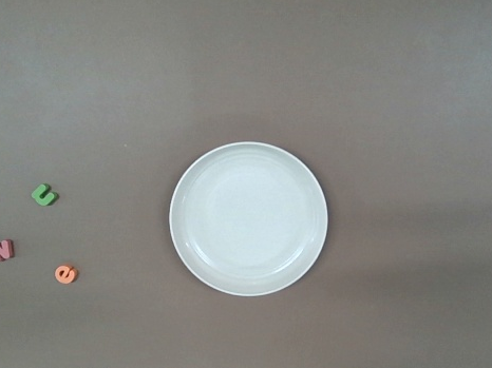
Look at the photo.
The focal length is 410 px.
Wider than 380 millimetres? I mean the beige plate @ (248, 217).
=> No
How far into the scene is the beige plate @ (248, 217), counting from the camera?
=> About 53.5 centimetres
